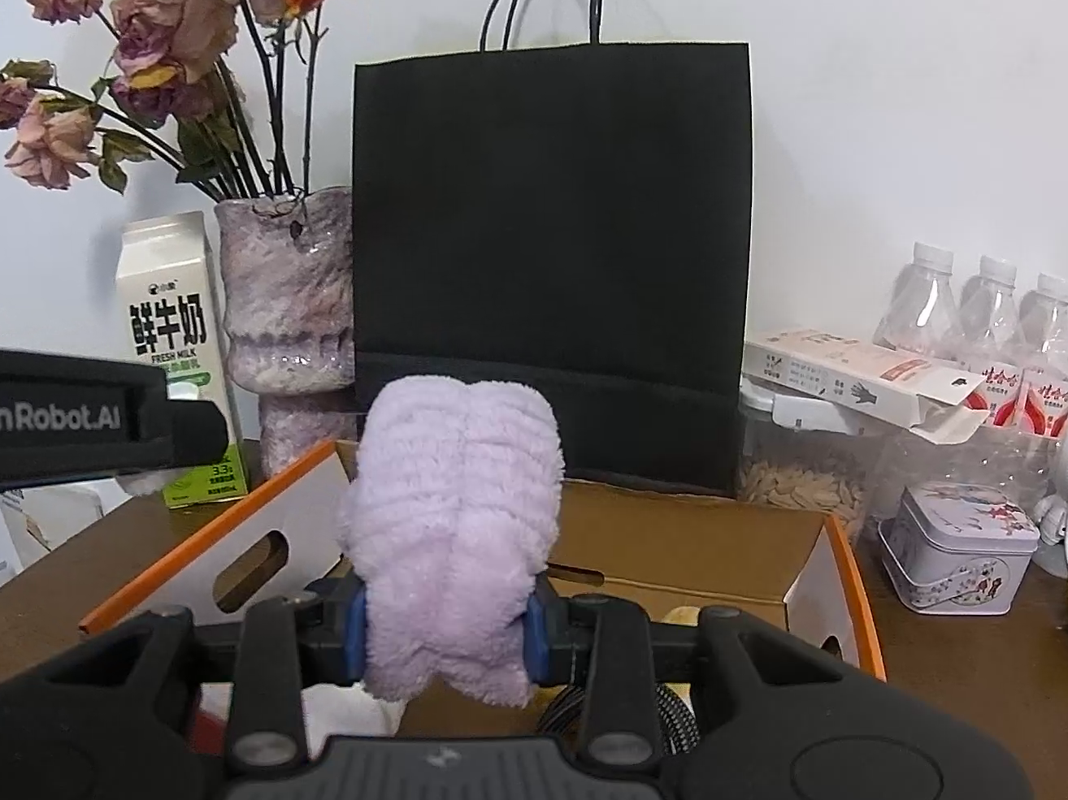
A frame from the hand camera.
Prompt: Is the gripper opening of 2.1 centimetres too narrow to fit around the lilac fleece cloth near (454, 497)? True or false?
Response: true

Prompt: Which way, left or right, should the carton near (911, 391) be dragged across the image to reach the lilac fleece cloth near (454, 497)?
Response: left

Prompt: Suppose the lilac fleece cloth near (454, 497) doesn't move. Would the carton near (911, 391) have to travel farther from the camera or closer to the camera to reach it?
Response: closer

